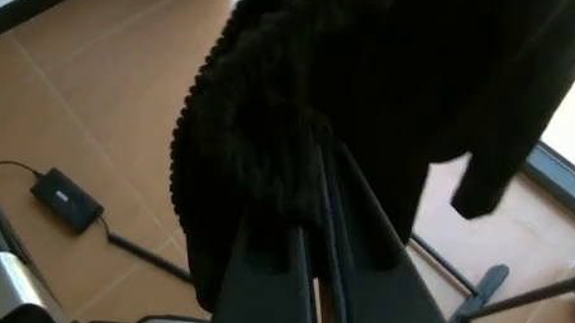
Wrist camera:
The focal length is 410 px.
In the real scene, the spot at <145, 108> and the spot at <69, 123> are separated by 0.3m, point to point.
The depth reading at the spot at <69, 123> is 1.4m.
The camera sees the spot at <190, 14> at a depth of 1.7m.
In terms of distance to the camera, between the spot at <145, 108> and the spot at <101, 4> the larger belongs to the spot at <101, 4>.
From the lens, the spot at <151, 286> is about 1.1m away.
